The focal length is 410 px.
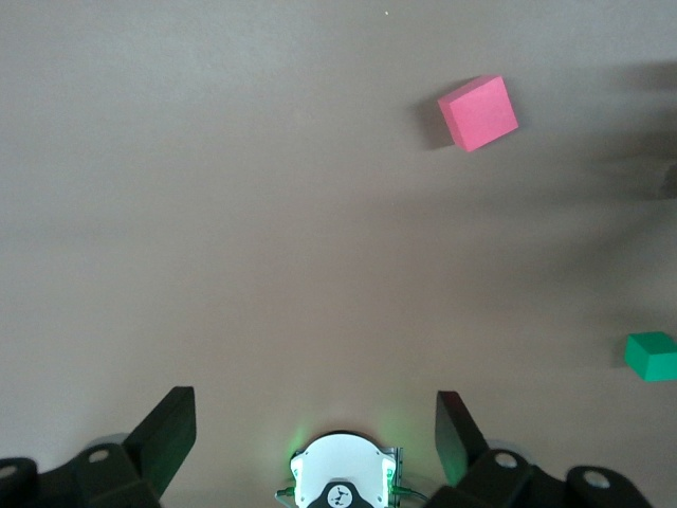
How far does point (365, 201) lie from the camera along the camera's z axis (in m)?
0.542

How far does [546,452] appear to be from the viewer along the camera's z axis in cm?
72.3

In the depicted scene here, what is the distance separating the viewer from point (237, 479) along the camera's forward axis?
0.770 metres

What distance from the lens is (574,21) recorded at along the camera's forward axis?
1.484 ft

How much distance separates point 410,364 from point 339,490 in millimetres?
225

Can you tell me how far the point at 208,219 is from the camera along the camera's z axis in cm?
55.8

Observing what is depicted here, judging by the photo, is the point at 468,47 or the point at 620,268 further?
the point at 620,268

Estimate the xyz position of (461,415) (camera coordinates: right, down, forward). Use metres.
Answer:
(0.038, 0.050, 0.129)

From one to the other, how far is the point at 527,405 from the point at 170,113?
694 mm

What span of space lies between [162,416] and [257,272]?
0.470 m

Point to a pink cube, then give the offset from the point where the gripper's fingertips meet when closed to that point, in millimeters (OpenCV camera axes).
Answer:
(479,112), offset (159, -219, 275)

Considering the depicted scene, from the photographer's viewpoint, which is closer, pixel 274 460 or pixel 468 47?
pixel 468 47

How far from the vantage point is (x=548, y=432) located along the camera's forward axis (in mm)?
703

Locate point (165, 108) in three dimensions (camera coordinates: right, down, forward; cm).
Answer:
(-21.6, -18.4, 50.0)

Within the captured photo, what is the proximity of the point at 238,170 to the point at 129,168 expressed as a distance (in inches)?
5.64

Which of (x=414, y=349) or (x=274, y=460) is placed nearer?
(x=414, y=349)

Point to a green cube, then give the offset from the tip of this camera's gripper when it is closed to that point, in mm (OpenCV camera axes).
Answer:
[652, 356], offset (454, 77, 416)

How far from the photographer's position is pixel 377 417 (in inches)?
27.45

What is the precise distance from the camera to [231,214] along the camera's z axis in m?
0.553
